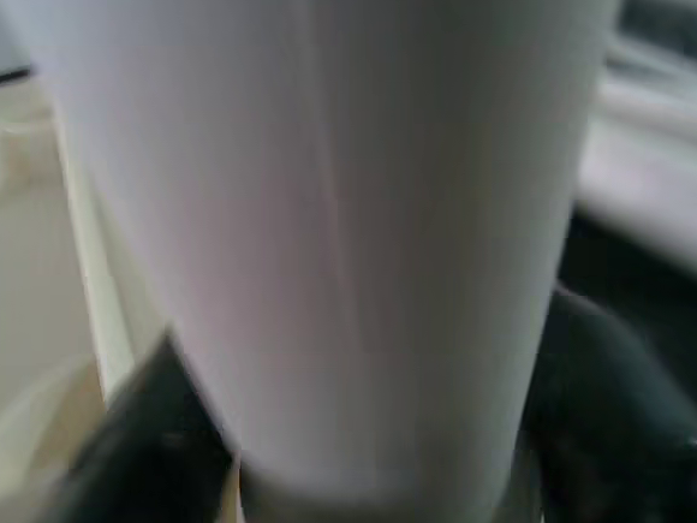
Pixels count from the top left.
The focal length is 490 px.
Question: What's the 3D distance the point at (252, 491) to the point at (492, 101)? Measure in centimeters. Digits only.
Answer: 5.5

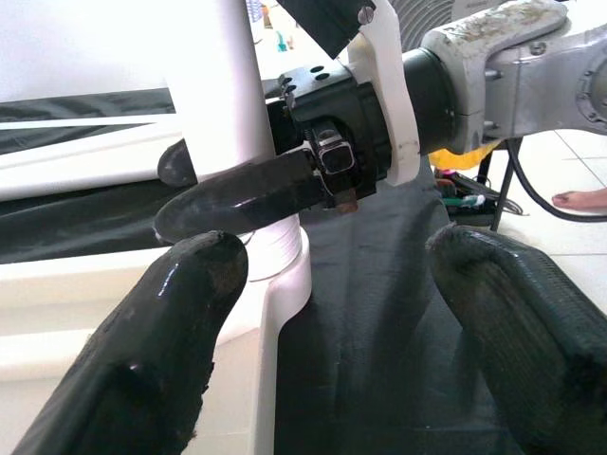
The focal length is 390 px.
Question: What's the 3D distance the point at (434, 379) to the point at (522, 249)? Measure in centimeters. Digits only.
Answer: 15.5

